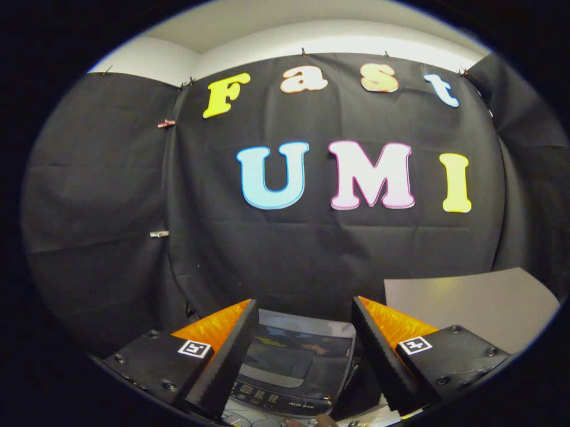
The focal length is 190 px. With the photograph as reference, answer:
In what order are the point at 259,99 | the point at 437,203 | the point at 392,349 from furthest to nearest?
1. the point at 259,99
2. the point at 437,203
3. the point at 392,349

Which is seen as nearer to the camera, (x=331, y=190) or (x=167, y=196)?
(x=331, y=190)

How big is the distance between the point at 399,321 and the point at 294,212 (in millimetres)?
607

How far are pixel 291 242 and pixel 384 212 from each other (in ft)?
1.143

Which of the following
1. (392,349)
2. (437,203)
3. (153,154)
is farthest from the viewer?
(153,154)

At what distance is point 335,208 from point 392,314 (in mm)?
565

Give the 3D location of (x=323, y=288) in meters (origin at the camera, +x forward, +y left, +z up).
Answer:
(0.650, -0.135, -0.314)

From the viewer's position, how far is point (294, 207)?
686 mm

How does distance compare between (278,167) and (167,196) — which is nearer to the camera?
(278,167)

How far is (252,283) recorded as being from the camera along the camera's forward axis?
2.405 ft

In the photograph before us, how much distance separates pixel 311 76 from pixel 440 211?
33.45 inches

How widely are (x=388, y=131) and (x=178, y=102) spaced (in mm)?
1218

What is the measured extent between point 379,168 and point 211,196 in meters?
0.669

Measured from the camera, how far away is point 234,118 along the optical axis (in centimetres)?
76.7

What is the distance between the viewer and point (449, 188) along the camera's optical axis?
1.705 feet

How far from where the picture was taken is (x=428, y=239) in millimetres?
544

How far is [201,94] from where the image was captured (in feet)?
2.772

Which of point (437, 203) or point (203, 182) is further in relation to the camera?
point (203, 182)

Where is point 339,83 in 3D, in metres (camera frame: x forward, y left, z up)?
(0.632, -0.213, 0.652)

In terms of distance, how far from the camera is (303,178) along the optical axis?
0.677m

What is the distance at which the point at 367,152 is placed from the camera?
61.2cm

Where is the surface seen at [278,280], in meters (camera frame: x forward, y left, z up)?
(0.701, 0.031, -0.290)

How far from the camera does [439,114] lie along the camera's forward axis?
1.669 ft
